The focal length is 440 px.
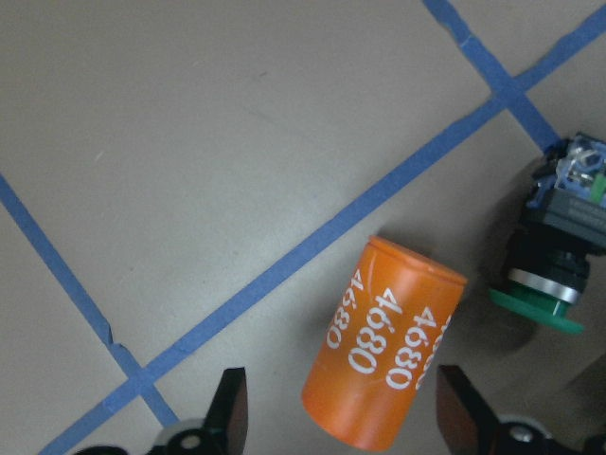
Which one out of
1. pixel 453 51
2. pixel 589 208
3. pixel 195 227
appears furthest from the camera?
pixel 195 227

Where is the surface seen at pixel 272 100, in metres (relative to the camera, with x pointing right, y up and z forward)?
(-0.017, 0.065, 0.224)

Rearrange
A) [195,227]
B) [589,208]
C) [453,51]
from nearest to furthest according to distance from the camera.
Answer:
[589,208], [453,51], [195,227]

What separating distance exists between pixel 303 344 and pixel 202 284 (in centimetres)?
6.2

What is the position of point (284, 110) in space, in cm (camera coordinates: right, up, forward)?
(-1.1, 6.0, 22.4)

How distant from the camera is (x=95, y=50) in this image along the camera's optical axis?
23.6 centimetres

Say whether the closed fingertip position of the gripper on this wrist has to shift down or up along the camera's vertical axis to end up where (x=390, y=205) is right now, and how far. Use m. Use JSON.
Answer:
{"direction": "up", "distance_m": 0.069}

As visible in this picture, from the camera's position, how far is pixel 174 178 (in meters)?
0.23

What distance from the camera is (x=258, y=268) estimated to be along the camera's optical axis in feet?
0.75

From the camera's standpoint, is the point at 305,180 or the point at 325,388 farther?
the point at 305,180

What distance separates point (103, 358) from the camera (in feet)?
0.79

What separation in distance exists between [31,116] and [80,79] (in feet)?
0.12

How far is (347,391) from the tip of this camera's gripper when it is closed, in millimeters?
21

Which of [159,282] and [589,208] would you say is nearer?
[589,208]

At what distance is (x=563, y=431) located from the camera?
211 millimetres

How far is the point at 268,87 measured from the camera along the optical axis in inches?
8.84

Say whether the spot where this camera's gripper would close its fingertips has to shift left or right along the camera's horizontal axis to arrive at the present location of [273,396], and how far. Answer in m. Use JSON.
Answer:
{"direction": "left", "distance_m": 0.029}

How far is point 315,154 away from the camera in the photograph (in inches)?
8.76

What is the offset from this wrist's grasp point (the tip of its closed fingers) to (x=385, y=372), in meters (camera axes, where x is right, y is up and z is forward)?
(0.020, 0.000, 0.015)

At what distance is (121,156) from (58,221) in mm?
52

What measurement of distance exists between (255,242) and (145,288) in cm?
6.6

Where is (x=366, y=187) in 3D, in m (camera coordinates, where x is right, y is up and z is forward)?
(0.031, 0.021, 0.220)

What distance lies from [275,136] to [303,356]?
114mm

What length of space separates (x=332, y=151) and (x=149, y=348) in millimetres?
144

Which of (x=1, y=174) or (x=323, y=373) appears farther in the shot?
(x=1, y=174)

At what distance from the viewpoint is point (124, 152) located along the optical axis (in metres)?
0.24

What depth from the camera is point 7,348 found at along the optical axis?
0.25 m
